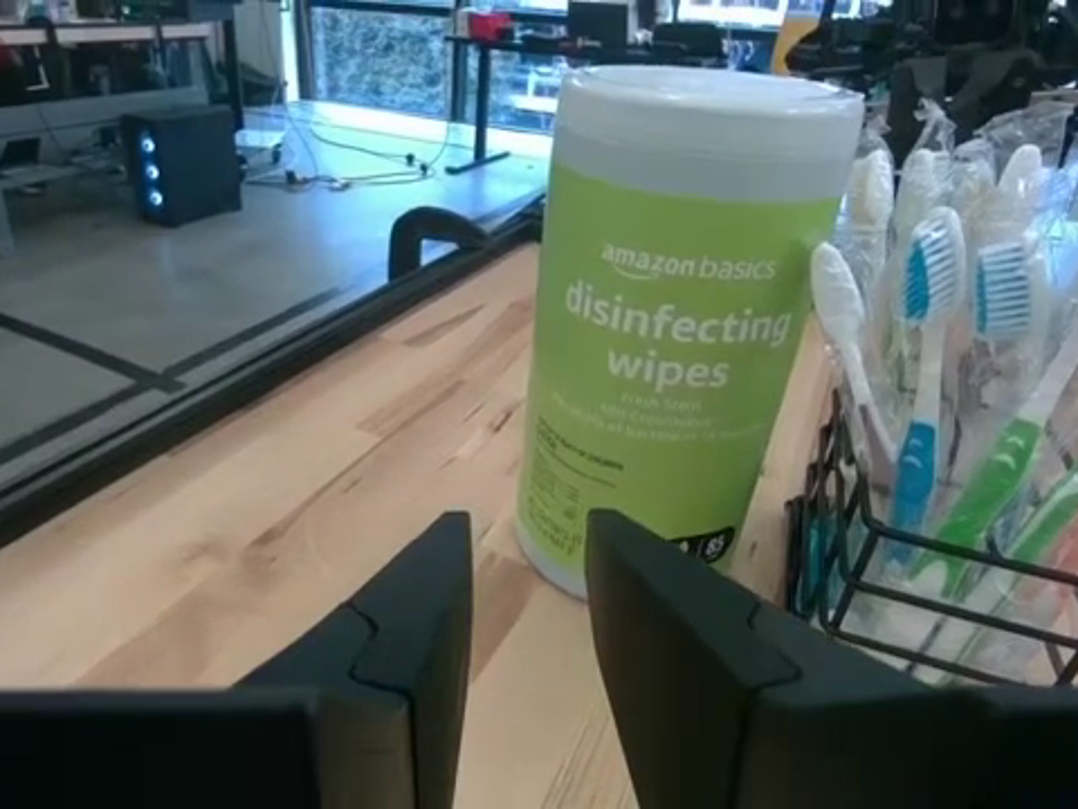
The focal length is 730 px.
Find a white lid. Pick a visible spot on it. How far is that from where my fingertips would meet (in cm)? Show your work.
Where the fingertips would meet: pixel (537, 538), depth: about 11.0 cm
White lid: pixel (708, 108), depth: about 22.1 cm
Ahead = object depth - fingertip depth = 22.1 - 11.0 = 11.1 cm
Right of the fingertips: about 6.3 cm
Down from the fingertips: about -11.1 cm
Distance = sqrt(ahead^2 + right^2 + down^2) = sqrt(11.1^2 + 6.3^2 + (-11.1)^2) = 16.9 cm
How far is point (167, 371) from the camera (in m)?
2.300
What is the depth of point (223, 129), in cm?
364.8
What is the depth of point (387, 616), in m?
0.070
